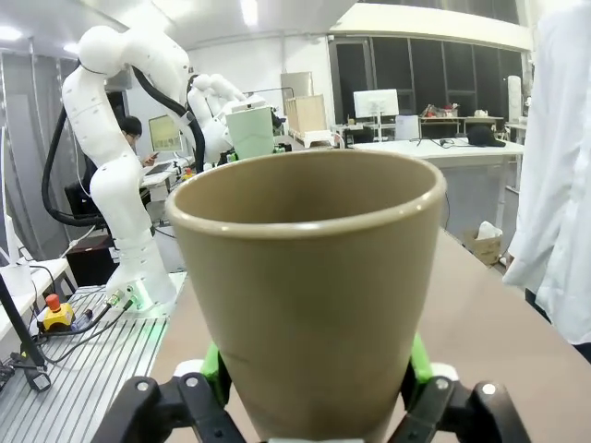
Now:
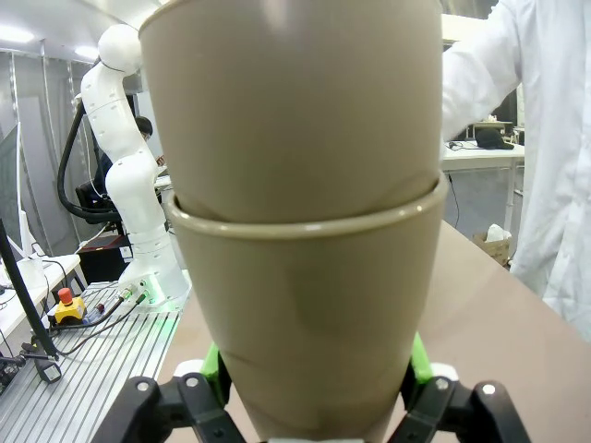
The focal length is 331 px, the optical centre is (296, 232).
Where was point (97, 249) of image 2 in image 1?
[86, 250]
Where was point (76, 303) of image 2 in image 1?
[64, 309]
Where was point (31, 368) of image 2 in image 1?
[21, 377]
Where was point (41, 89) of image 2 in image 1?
[29, 87]
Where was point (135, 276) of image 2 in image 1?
[122, 282]
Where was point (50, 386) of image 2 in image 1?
[40, 395]
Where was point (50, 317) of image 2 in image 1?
[39, 324]
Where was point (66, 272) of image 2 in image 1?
[53, 277]
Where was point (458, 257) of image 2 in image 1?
[448, 263]
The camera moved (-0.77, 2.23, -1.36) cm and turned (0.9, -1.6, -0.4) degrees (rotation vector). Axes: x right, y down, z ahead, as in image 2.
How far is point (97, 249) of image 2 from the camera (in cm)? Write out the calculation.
In image 1: (86, 250)
Lens distortion: too large to triangulate
Estimated depth ≈ 203.0 cm
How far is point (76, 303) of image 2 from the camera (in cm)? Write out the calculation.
In image 1: (64, 309)
Lens distortion: too large to triangulate
Estimated depth ≈ 77.7 cm
